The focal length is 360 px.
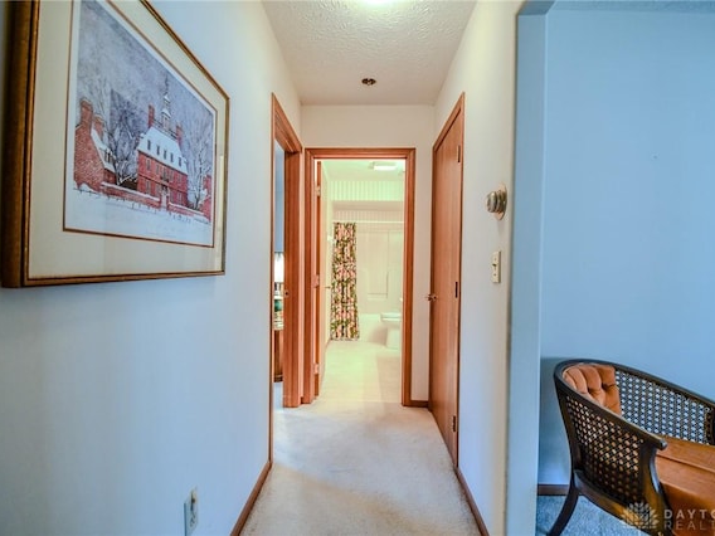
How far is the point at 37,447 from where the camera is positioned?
2.00 feet

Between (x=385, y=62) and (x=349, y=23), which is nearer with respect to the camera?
(x=349, y=23)

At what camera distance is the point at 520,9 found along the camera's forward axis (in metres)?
1.20

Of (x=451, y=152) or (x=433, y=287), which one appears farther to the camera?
(x=433, y=287)

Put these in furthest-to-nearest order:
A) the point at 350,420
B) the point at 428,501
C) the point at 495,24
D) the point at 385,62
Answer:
the point at 350,420
the point at 385,62
the point at 428,501
the point at 495,24

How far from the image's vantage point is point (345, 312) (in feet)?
17.7

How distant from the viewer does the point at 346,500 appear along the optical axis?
178 centimetres

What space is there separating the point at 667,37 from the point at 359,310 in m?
4.69

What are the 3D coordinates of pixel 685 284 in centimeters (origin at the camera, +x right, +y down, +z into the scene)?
(170, 9, 184)

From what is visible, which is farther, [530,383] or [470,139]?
[470,139]

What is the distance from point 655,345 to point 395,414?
1.72 m

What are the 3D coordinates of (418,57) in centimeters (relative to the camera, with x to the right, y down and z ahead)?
(37, -128, 215)

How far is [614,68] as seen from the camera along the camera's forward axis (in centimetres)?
184

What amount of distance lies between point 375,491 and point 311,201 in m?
2.08

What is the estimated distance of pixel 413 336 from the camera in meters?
2.93

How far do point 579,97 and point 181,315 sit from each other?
2119mm

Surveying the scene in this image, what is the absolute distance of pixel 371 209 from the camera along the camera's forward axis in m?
5.52

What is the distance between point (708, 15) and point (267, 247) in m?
2.57

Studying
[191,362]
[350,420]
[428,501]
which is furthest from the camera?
[350,420]

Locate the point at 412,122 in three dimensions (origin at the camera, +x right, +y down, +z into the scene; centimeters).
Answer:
(44, -117, 286)

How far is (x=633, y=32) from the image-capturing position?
1.83 m

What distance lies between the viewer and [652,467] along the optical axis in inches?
47.8

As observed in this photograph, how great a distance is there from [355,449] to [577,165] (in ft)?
6.82
